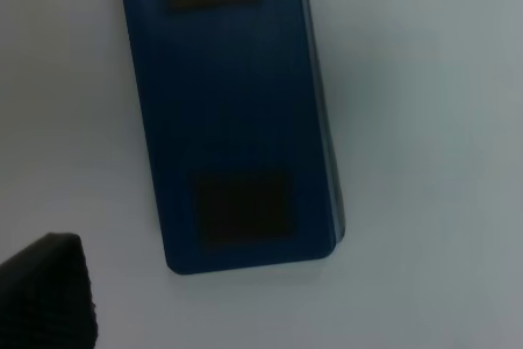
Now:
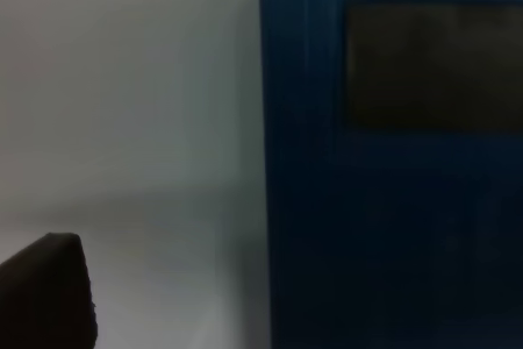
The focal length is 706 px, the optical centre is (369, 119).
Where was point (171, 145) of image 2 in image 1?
[83, 69]
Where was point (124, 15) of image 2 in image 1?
[51, 0]
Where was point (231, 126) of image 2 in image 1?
[115, 53]
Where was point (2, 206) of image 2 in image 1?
out of view
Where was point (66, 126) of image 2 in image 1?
[25, 66]
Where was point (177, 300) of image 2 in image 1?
[95, 160]
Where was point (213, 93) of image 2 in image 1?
[102, 36]
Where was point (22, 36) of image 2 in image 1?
out of view
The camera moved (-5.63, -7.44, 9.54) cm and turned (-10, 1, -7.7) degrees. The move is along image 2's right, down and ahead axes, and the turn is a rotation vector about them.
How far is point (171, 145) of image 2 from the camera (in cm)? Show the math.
Same point in image 1: (83, 69)
Lens distortion: small
With the camera's turn undone = (83, 69) rotated by (10, -1, 7.7) degrees = (77, -99)
Parallax in y = -99 - 145 = -244 px
Pixels from centre = -99 - 119 = -218 px
Depth = (focal length * move down - pixels from centre * move ahead) / parallax = (706 * (-7.44) - (-218) * 9.54) / (-244) = (-5252.64 - (-2079.72)) / (-244) = -3172.92 / (-244) = 13.0 cm
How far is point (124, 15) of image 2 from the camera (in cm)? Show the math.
Same point in image 1: (51, 0)
Lens distortion: small
With the camera's turn undone = (51, 0) rotated by (10, -1, 7.7) degrees = (48, -179)
Parallax in y = -179 - 15 = -194 px
Pixels from centre = -179 - 119 = -298 px
Depth = (focal length * move down - pixels from centre * move ahead) / parallax = (706 * (-7.44) - (-298) * 9.54) / (-194) = (-5252.64 - (-2842.92)) / (-194) = -2409.72 / (-194) = 12.4 cm
